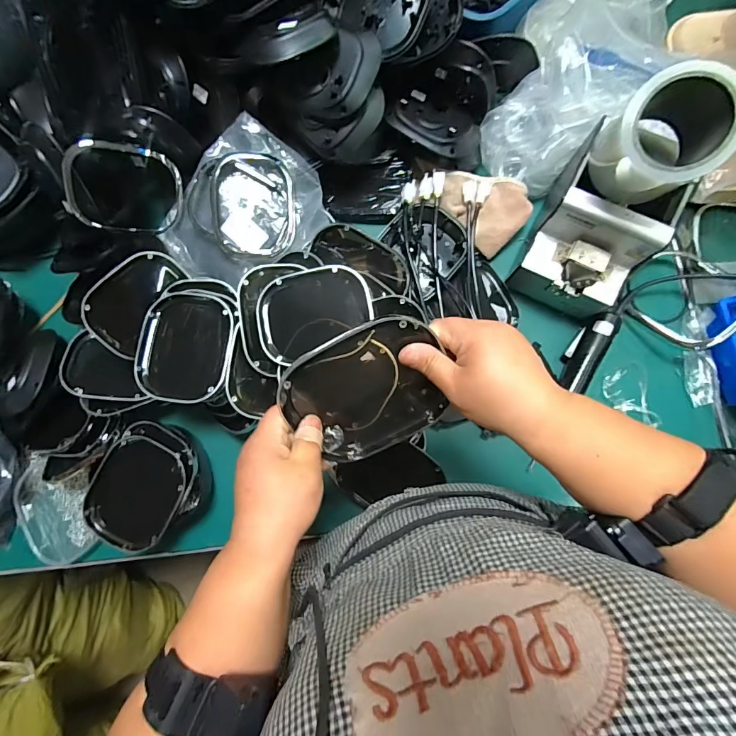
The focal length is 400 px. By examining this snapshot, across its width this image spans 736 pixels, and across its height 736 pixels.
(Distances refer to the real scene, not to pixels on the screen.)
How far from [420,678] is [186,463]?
16.24 inches

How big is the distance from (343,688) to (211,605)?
118mm

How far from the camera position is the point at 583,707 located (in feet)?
0.533

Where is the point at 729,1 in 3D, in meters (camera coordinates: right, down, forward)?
(0.577, -0.591, 0.690)

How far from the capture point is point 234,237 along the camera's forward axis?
566 millimetres

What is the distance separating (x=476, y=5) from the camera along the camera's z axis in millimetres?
636

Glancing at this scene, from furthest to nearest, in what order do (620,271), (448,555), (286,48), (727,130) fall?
(620,271), (286,48), (727,130), (448,555)

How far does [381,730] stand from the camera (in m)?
0.174

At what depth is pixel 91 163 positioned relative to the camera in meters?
0.505

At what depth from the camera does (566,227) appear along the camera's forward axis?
0.526m

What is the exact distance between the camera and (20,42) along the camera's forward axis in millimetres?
532

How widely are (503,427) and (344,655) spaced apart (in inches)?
7.01

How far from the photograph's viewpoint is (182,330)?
1.689 feet

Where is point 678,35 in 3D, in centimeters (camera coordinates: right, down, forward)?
(45.2, -48.9, 62.4)

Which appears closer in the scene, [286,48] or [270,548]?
[270,548]

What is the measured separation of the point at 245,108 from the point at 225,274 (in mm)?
225

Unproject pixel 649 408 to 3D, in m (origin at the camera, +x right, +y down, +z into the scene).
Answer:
(0.385, 0.055, 0.584)

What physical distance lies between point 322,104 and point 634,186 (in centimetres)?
37.1

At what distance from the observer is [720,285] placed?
0.597 m

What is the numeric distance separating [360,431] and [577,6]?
21.14 inches

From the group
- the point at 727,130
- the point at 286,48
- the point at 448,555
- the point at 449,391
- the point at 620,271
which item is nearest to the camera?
the point at 448,555

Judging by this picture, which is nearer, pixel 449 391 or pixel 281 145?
pixel 449 391

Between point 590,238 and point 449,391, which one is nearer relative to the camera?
point 449,391
